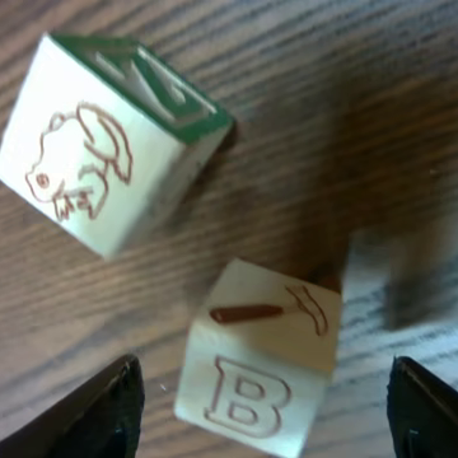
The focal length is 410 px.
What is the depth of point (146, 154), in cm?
7.2
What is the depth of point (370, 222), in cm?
9.9
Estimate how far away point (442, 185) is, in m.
0.092
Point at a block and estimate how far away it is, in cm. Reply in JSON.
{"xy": [116, 131], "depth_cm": 7.1}
